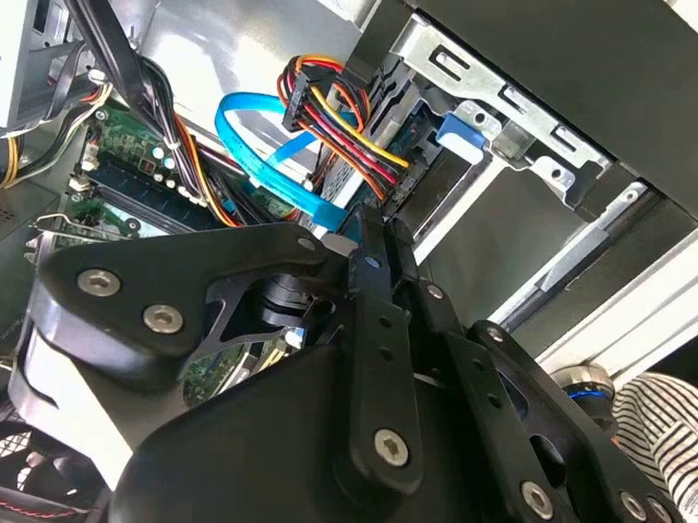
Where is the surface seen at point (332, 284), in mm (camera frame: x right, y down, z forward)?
(-4, 7, 115)

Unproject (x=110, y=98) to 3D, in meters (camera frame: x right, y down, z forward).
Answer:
(-0.161, -0.109, 0.292)

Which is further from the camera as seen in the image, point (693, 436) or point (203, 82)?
point (693, 436)

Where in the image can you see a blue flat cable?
(256,165)

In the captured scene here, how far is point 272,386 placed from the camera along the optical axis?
0.247 ft

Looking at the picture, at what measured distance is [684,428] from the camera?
0.64 m

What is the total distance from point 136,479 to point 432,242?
0.464 feet

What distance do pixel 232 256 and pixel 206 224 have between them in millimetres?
228

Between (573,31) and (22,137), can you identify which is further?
(22,137)

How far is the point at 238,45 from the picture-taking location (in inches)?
11.02

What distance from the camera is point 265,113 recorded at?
0.30 m

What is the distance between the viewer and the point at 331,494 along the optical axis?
0.206 ft

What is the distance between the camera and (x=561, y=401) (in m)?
0.10

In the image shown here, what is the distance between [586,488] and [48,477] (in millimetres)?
356

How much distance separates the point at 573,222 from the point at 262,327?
12.7cm

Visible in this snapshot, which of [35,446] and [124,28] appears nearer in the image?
[124,28]

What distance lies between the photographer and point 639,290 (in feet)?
1.23

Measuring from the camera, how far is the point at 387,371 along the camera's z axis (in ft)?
0.26
